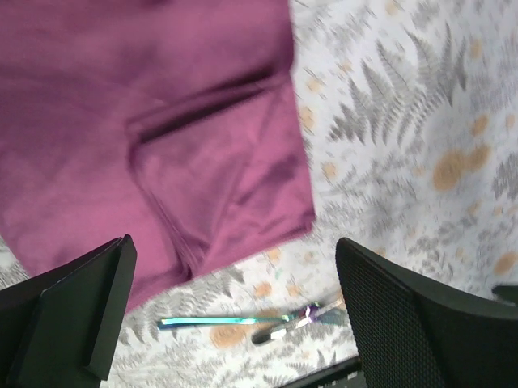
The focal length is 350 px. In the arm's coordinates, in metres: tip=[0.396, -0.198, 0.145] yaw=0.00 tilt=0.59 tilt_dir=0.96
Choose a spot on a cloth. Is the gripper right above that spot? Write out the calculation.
Cloth: pixel (104, 109)
Going straight down, the gripper lands at: (171, 158)
Gap right in the picture ≈ -0.044 m
Gap up in the picture ≈ 0.039 m
Picture right, in the arm's axes = (cos(yaw), sin(yaw)) = (cos(0.00), sin(0.00)) = (1.000, 0.000)
Picture up, in the arm's axes = (-sin(yaw), cos(yaw)) = (0.000, 1.000)
Move = gap right * picture right + gap up * picture up = -0.044 * (1.000, 0.000) + 0.039 * (0.000, 1.000) = (-0.044, 0.039) m
Goal = tip + move = (0.396, -0.198) + (-0.044, 0.039) = (0.352, -0.159) m
Distance to move = sqrt((-0.044)^2 + 0.039^2) = 0.059 m
Lined up (within 0.02 m)? 0.059 >= 0.02, so no
